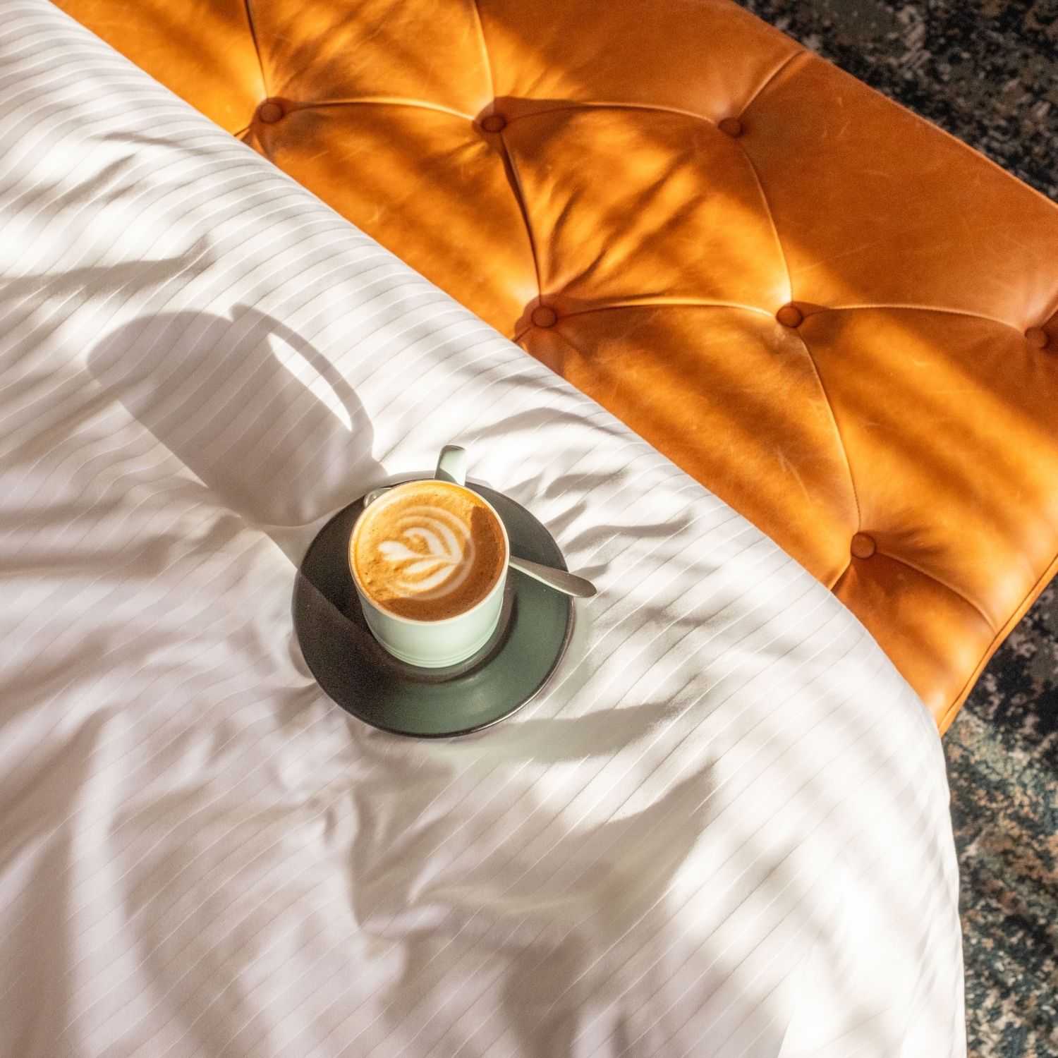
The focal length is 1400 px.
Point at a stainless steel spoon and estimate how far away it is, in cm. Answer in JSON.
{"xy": [529, 568], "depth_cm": 75.3}
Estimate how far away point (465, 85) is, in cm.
103.4
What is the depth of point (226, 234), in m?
0.840
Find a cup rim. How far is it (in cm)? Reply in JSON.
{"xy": [439, 619], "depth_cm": 71.1}
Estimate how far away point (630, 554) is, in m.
0.792
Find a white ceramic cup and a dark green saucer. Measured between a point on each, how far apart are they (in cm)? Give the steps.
White ceramic cup: at (444, 628), depth ≈ 71.5 cm
Dark green saucer: at (429, 688), depth ≈ 76.1 cm
Gap in the image plane ≈ 3.7 cm
Depth gap = 76.1 - 71.5 = 4.6 cm
Total distance = sqrt(gap in the image plane^2 + depth gap^2) = sqrt(3.7^2 + 4.6^2) = 5.9 cm
